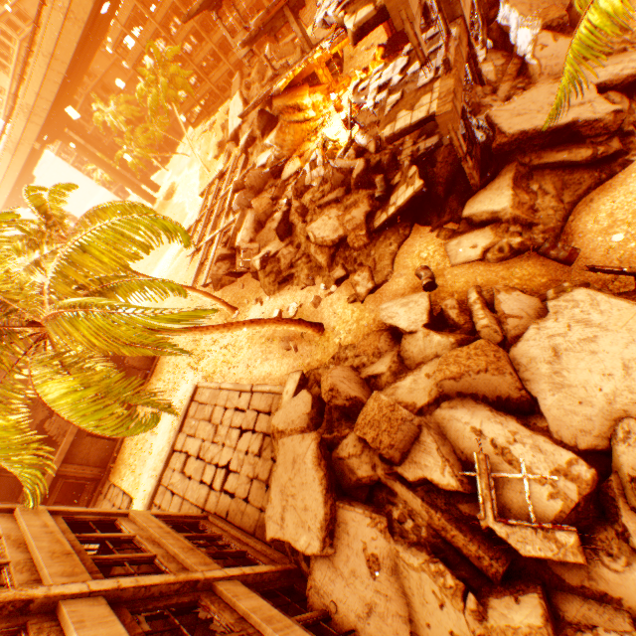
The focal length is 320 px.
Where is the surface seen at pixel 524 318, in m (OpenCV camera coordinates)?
(5.64, 0.01, 8.70)

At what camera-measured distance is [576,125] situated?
360 inches

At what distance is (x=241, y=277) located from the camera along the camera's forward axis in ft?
69.4

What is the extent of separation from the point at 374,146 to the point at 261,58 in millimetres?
34538

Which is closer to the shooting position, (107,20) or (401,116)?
(401,116)

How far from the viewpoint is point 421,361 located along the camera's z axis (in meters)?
9.59

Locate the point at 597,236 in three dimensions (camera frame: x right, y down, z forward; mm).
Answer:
(8137, -2385, 9250)

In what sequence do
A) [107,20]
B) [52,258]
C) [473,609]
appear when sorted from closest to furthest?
1. [473,609]
2. [52,258]
3. [107,20]

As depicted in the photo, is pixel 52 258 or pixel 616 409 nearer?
pixel 616 409

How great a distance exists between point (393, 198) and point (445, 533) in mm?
11336

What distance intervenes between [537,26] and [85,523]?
22453 millimetres

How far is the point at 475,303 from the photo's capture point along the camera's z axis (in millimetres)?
9344

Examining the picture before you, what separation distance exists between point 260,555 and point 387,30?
27.0 meters

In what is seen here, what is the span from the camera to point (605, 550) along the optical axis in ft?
17.0

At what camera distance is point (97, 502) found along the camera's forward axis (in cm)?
2030

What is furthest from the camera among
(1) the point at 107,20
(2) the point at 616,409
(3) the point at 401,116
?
(1) the point at 107,20

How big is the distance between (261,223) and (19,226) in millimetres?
12407

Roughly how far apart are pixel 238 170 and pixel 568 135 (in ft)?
92.2

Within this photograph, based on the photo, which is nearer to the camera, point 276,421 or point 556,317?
point 556,317

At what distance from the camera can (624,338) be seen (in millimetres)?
7051

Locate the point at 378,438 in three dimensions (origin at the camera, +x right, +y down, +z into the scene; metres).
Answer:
(1.37, 2.74, 7.22)

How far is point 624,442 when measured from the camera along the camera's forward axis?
569 centimetres

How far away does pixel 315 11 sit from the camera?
4019cm
